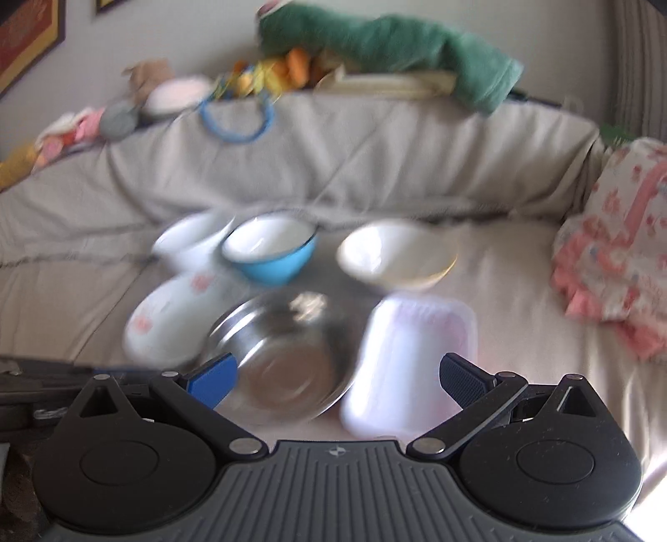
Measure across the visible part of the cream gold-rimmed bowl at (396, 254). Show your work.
True span ≈ 15.6 cm
Edge pixels: (343, 241), (451, 270)
Apparent span = √((451 - 343)² + (270 - 241)²) = 112 px
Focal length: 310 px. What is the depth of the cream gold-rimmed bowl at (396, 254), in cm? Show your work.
Depth = focal length × true span / apparent span = 310 × 15.6 / 112 = 43.2 cm
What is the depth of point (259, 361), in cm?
36.7
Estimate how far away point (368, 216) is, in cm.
65.8
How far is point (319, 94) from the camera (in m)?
0.55
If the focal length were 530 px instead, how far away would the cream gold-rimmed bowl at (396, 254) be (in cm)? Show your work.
Depth = focal length × true span / apparent span = 530 × 15.6 / 112 = 73.8 cm
